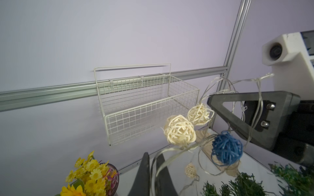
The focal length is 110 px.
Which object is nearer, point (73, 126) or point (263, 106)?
point (263, 106)

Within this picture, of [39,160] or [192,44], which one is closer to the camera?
[39,160]

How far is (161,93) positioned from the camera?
18.84 inches

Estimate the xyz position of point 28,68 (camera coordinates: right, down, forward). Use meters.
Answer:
(-0.285, -0.060, 0.247)

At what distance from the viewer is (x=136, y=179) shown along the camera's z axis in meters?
0.07

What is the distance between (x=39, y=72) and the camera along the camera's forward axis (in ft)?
0.85

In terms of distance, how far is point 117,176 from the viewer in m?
0.27

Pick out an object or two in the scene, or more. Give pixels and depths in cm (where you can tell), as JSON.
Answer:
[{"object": "blue ball", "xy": [226, 149], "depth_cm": 11.1}, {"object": "empty white wire basket", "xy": [149, 108]}]

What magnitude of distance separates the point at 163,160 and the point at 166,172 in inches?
0.44

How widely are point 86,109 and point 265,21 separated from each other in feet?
2.65

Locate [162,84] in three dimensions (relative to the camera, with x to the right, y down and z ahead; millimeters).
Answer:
(35, -45, 461)

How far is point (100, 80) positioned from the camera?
1.090ft

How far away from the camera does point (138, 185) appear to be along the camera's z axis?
0.197 feet

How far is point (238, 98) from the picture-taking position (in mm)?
140

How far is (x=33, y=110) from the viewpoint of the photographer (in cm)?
27.7

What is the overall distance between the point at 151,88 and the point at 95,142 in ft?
0.93

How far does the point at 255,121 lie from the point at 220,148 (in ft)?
0.23
